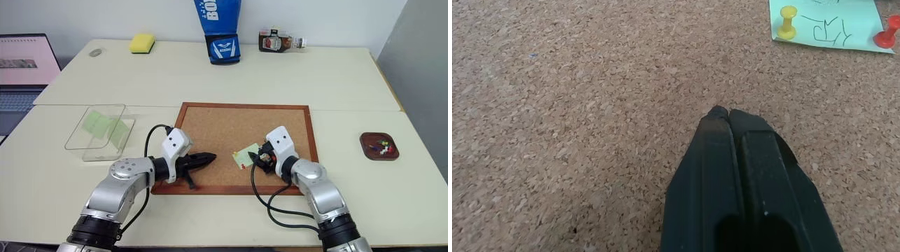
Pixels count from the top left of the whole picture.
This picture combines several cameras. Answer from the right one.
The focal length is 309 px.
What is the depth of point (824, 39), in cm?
13.2
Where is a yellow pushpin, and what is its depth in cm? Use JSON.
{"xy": [788, 23], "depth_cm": 12.6}
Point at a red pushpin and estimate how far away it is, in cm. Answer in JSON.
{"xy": [891, 32], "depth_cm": 12.5}
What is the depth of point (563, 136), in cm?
10.2
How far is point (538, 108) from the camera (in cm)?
10.8
